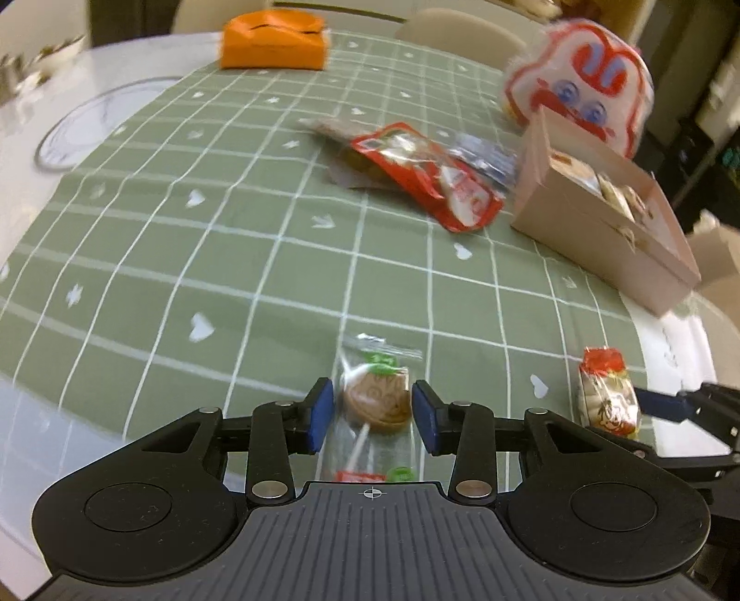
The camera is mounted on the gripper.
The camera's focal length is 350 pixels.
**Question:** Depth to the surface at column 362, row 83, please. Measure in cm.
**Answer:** The depth is 40.2 cm.

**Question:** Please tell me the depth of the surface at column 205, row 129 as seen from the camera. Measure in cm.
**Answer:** Approximately 28.0 cm.

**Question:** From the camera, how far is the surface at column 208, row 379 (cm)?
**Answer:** About 15.9 cm.

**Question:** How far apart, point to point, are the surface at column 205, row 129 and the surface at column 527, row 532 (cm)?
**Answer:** Looks like 36.8 cm.

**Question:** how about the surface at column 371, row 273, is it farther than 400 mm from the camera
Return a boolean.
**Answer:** false

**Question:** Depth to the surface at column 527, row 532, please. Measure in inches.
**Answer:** Roughly 1.8 in.

